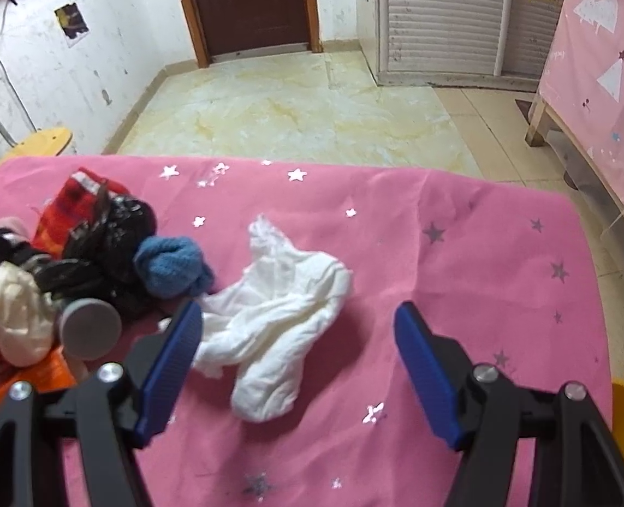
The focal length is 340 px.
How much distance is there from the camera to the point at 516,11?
1.235m

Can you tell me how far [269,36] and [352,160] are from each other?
1.378m

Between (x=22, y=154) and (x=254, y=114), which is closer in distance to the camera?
(x=22, y=154)

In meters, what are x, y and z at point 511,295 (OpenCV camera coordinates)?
(0.098, 0.022, 0.143)

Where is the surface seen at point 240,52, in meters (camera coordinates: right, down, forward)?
(-0.508, -1.442, 2.068)

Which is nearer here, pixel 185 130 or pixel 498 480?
pixel 498 480

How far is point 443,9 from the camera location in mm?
1279

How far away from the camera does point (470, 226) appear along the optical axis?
0.167 metres

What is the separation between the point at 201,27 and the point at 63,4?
111.9 cm

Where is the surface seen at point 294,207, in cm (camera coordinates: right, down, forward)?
(-1.0, -2.6, 18.7)

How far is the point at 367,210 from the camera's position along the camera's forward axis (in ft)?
0.592

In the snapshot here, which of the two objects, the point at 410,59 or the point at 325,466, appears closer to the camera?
the point at 325,466

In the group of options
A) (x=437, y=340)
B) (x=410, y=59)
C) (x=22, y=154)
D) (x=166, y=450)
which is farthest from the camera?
(x=410, y=59)

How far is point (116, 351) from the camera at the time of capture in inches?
5.68

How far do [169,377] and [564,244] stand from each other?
201mm

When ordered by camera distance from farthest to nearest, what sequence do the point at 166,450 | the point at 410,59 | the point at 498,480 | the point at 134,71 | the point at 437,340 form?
the point at 134,71, the point at 410,59, the point at 166,450, the point at 437,340, the point at 498,480

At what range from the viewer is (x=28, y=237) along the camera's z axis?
0.638 ft

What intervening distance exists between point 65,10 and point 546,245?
189.4 centimetres

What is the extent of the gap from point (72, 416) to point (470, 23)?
1988 mm

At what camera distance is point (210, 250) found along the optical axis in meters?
0.176

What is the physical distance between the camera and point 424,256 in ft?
0.528

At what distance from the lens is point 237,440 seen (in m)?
0.120

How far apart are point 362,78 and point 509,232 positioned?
1892 millimetres
